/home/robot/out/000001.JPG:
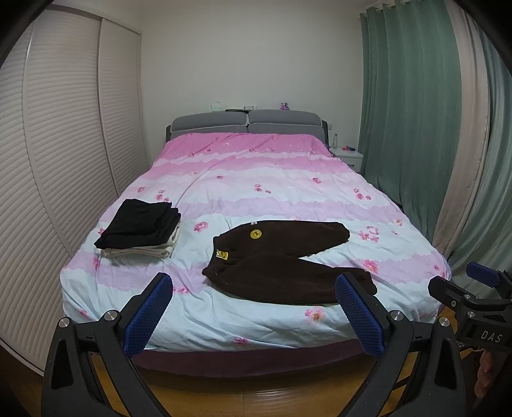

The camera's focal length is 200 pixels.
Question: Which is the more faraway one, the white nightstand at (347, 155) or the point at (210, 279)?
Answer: The white nightstand at (347, 155), I'd say.

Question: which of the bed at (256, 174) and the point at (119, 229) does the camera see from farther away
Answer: My answer is the bed at (256, 174).

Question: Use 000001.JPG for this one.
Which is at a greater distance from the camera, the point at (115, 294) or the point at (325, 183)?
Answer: The point at (325, 183) is farther.

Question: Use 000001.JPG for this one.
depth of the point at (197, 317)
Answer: Estimated at 488mm.

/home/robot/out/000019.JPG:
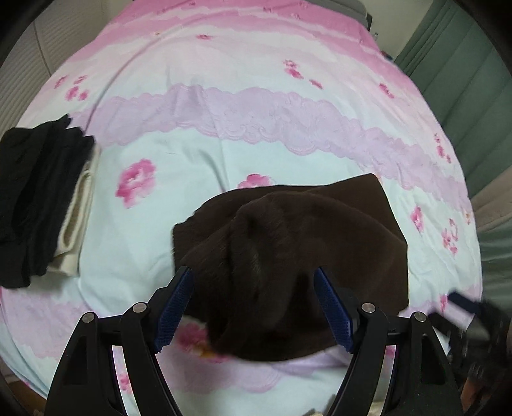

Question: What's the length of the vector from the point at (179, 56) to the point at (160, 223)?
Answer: It's about 376mm.

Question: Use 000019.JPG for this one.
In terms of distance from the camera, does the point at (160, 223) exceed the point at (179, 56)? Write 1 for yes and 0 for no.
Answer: 0

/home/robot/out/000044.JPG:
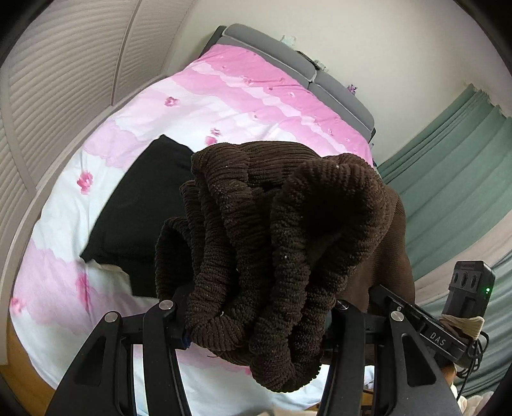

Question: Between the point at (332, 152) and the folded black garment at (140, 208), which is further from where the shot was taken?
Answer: That's the point at (332, 152).

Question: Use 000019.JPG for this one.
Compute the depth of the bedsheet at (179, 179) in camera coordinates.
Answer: Close to 247mm.

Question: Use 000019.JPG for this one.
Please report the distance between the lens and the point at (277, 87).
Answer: The point at (277, 87) sits about 313mm away.

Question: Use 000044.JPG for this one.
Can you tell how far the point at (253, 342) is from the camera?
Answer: It's roughly 69mm from the lens.

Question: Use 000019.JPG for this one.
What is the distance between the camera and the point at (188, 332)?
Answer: The camera is 209mm from the point at (188, 332).

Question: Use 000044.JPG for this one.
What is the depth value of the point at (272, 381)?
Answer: It's roughly 66mm from the lens.

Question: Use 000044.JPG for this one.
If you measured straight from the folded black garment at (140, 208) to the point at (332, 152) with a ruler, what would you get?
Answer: I'd say 1067mm.

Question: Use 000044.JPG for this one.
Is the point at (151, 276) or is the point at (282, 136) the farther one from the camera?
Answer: The point at (282, 136) is deeper.

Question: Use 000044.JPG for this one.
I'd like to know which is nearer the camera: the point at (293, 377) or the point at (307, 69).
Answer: That's the point at (293, 377).

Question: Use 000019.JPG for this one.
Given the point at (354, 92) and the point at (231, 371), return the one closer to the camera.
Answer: The point at (231, 371) is in front.

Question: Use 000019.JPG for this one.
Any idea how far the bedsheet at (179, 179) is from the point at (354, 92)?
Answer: ~462mm

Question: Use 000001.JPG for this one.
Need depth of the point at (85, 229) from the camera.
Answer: 1205mm from the camera.

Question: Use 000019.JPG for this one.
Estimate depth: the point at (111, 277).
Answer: Looks like 204mm.

